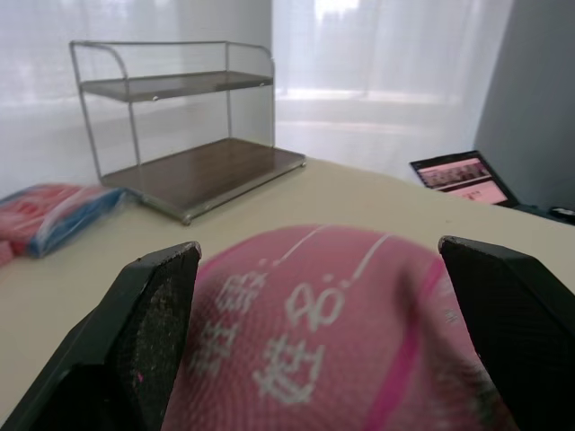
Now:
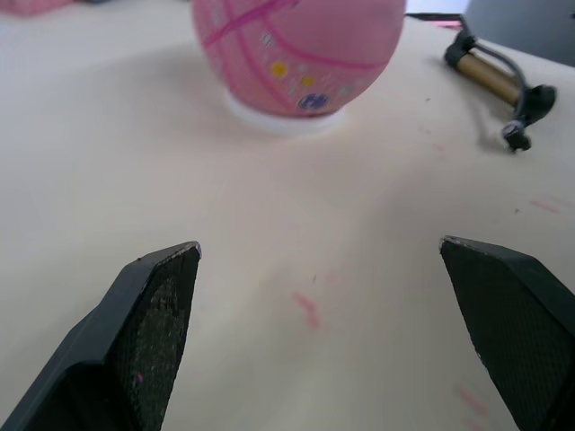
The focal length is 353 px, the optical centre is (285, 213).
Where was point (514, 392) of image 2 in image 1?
on the gripper
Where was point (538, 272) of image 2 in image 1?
on the gripper
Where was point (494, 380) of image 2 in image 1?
on the gripper
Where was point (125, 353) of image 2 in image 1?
on the gripper
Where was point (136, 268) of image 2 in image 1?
on the gripper
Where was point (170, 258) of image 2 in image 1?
on the gripper
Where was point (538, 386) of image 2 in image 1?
on the gripper
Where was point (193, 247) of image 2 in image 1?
on the gripper
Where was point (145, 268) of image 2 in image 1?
on the gripper
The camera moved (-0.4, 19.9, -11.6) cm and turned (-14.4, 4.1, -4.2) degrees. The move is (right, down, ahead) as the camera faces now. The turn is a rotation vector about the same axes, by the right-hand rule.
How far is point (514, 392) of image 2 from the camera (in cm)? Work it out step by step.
Match in image 1: it moves with the camera, so can't triangulate
Depth by eye ≈ 7.1 cm
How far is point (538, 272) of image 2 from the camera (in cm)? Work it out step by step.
Match in image 1: it moves with the camera, so can't triangulate
Depth by eye ≈ 7.0 cm
